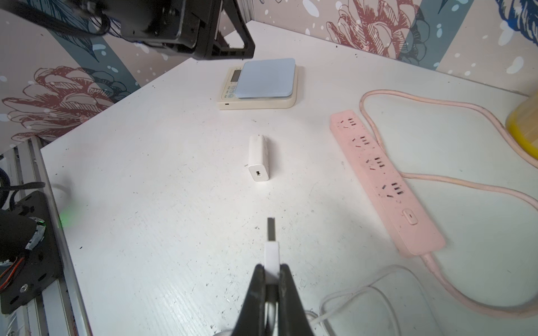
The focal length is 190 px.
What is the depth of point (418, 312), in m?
0.204
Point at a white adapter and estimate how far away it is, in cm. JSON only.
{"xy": [258, 154], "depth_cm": 30.5}
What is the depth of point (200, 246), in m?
0.275
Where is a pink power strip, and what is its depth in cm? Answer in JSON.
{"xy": [415, 235], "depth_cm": 22.0}
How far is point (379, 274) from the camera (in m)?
0.227
